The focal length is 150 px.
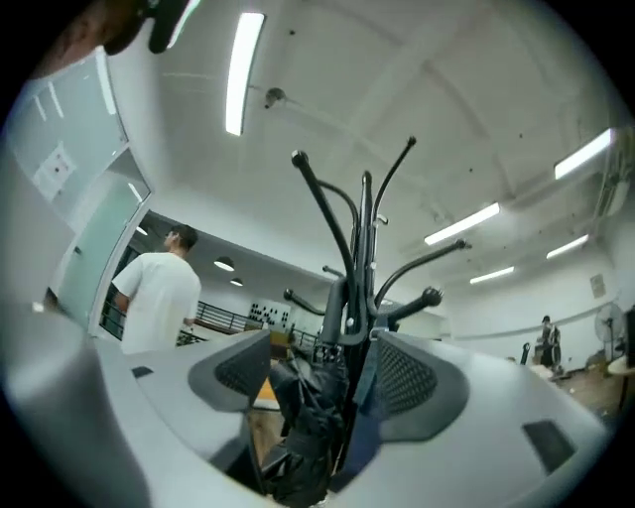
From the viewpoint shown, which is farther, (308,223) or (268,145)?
(308,223)

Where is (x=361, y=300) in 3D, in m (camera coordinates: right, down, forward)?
(0.068, 0.073, 0.229)

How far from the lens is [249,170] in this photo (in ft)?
7.793

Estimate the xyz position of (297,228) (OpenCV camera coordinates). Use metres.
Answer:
(-0.423, -0.500, 2.831)

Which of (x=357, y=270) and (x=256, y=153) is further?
(x=256, y=153)

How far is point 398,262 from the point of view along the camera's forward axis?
3979 millimetres

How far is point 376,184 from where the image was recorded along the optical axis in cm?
256.6

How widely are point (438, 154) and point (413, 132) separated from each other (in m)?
0.555

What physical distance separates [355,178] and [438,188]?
1569 mm

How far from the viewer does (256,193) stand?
2656 millimetres

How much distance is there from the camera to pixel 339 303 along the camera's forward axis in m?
0.219

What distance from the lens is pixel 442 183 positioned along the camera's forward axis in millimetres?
2100

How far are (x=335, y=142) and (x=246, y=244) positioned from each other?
7.106 ft

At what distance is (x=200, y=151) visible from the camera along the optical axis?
74.95 inches

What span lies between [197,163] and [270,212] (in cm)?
171.7

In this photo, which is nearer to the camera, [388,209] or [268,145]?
[268,145]

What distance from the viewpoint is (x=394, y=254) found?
12.990 feet

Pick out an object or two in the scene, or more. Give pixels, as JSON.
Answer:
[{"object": "umbrella", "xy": [308, 416]}]
